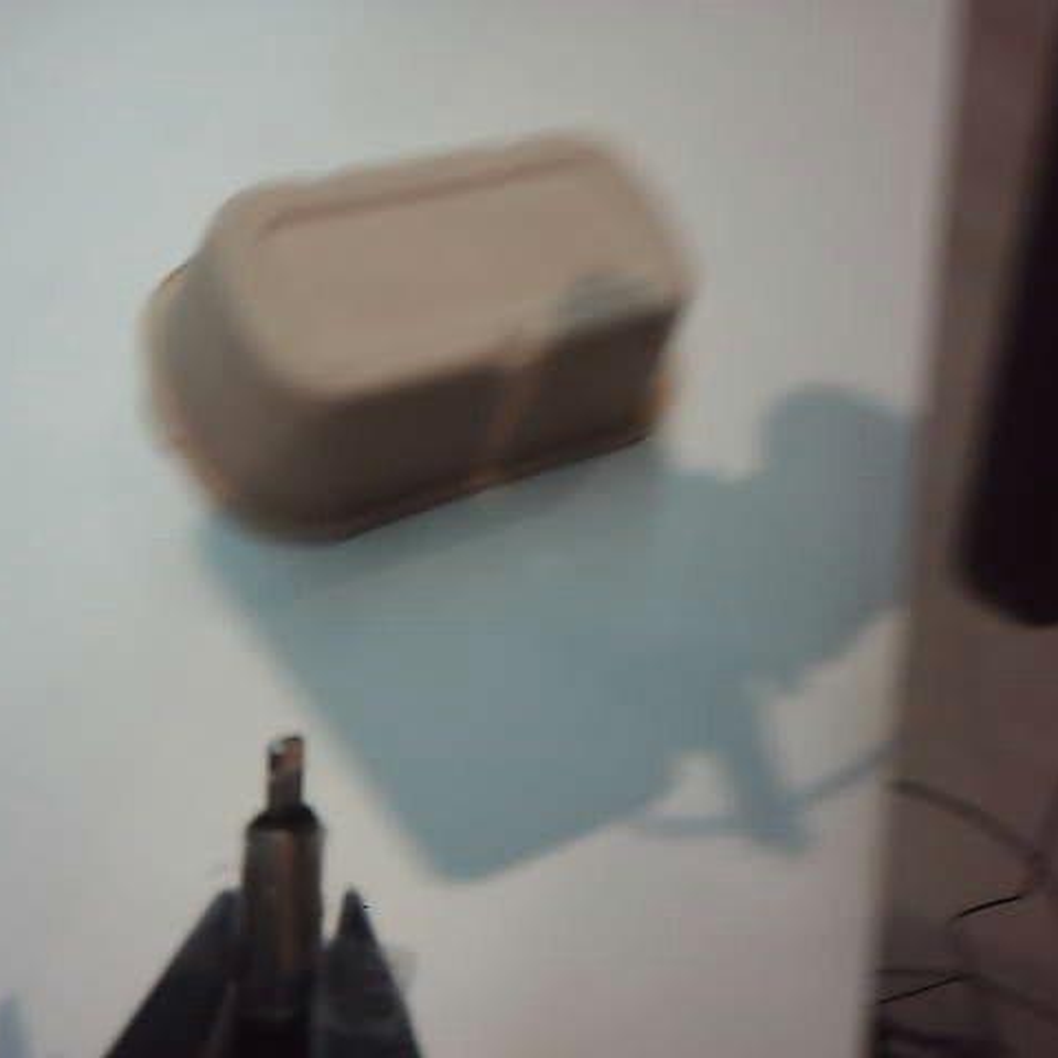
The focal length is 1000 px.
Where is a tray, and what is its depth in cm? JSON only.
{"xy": [419, 333], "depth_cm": 29.2}
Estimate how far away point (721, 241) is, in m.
0.419
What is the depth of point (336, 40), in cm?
41.5
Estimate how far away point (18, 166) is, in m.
0.349
